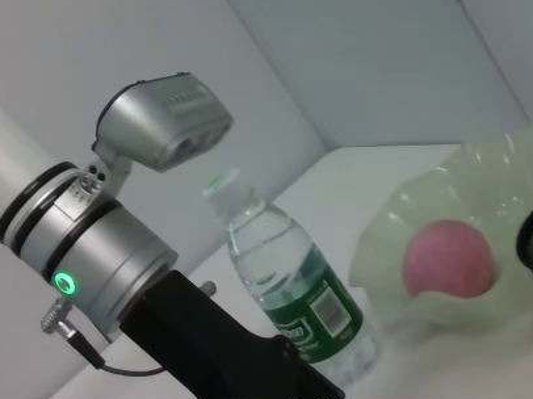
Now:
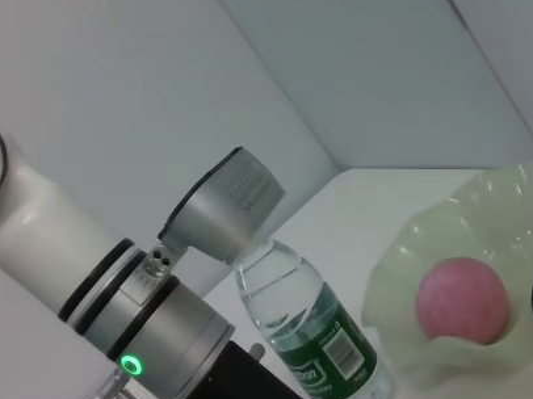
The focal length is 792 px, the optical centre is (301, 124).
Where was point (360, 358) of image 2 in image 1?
[347, 317]
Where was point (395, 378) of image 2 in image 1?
[381, 338]
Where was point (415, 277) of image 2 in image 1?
[402, 242]
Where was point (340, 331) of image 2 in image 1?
[328, 290]
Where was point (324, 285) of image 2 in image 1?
[313, 246]
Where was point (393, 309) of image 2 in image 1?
[380, 270]
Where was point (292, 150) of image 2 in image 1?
[282, 127]
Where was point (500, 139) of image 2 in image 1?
[489, 112]
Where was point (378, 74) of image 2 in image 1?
[369, 48]
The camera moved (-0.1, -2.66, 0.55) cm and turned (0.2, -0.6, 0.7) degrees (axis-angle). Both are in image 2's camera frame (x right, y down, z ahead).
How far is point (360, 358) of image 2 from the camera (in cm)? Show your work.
Same point in image 1: (347, 317)
Lens distortion: small
Without the rotation = (347, 317) rotated by (-0.2, 0.6, -0.7) degrees = (358, 319)
Parallax in y = 319 - 358 = -39 px
Pixels from centre = 319 - 124 = 195 px
Depth = (focal length * move down - pixels from centre * move ahead) / parallax = (792 * (-2.66) - 195 * 0.55) / (-39) = (-2106.72 - 107.25) / (-39) = -2213.97 / (-39) = 56.8 cm
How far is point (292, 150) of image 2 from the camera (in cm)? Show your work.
Same point in image 1: (282, 127)
Lens distortion: small
Without the rotation = (282, 127) rotated by (-0.2, 0.6, -0.7) degrees = (290, 130)
Parallax in y = 130 - 150 = -20 px
Pixels from centre = 130 - 124 = 6 px
Depth = (focal length * move down - pixels from centre * move ahead) / parallax = (792 * (-2.66) - 6 * 0.55) / (-20) = (-2106.72 - 3.3) / (-20) = -2110.02 / (-20) = 105.5 cm
